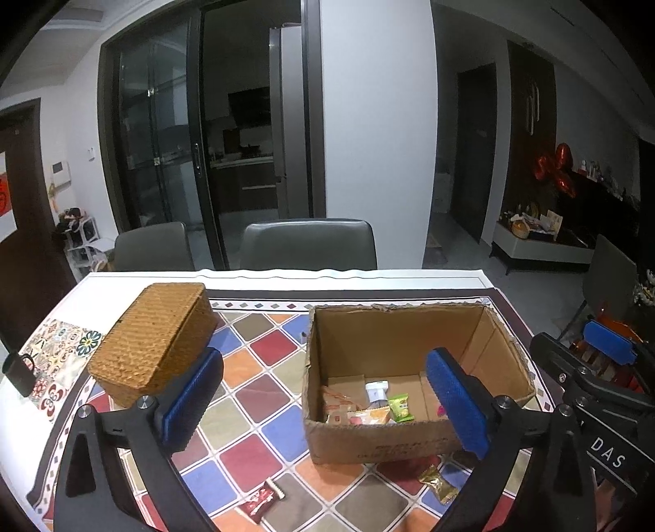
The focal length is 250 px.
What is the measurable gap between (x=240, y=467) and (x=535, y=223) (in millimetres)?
2651

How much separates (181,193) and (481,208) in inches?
114.71

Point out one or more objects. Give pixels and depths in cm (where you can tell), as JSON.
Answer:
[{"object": "dark red packet", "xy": [260, 501]}, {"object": "closed woven basket", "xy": [154, 340], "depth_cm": 32.2}, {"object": "dark mug", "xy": [19, 373]}, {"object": "green packet", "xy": [400, 407], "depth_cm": 31.0}, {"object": "white-capped packet", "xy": [377, 391], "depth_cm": 33.2}, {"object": "open cardboard box", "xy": [409, 444], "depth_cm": 20.3}]

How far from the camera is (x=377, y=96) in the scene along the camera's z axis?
99.1cm

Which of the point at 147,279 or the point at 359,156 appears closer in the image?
the point at 147,279

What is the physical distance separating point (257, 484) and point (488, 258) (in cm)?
268.5

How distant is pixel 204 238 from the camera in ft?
5.33

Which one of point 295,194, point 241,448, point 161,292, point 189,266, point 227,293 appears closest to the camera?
point 241,448

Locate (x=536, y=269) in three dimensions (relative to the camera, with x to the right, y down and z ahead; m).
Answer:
(2.262, -0.098, 1.978)

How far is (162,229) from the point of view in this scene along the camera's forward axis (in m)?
0.74

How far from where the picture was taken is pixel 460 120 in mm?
2518

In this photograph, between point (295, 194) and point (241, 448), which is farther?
point (295, 194)

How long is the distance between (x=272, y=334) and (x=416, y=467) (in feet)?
1.13

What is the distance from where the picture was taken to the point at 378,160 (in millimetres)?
1180

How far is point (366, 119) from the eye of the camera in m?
1.06

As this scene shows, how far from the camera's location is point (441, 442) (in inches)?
8.23

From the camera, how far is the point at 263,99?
2671 millimetres

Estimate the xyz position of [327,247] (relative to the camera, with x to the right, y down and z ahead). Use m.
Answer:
(0.008, -0.082, 0.677)
